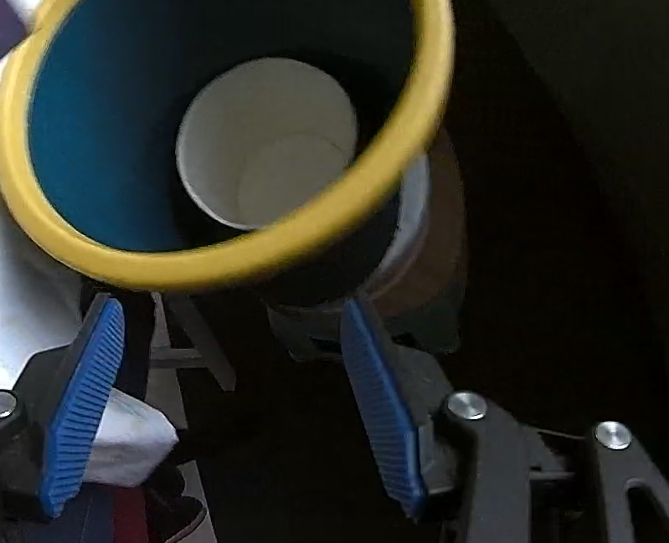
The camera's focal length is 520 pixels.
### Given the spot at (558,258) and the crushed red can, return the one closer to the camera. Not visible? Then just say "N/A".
N/A

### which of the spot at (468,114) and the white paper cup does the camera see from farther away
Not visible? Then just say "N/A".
The spot at (468,114)

